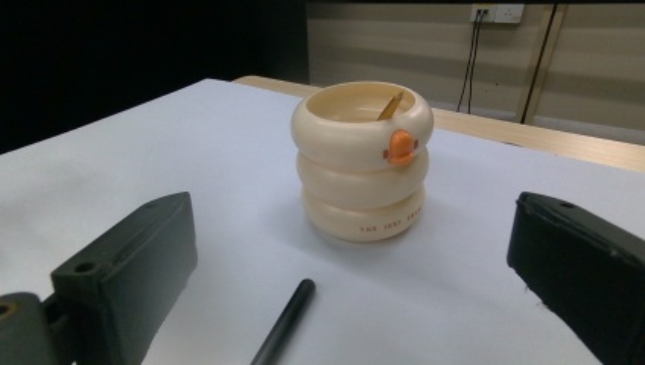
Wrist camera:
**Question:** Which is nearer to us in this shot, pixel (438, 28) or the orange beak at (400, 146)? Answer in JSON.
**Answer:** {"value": "orange beak at (400, 146)"}

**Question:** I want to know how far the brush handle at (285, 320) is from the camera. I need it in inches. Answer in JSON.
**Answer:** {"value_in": 7.8}

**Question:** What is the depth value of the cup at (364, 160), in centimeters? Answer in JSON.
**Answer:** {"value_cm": 20.6}

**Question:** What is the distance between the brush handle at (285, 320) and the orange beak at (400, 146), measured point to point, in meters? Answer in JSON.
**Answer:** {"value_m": 0.126}

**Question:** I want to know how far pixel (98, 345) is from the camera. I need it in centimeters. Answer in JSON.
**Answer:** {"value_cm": 5.8}

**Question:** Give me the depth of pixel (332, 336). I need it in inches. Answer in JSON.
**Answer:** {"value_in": 7.7}

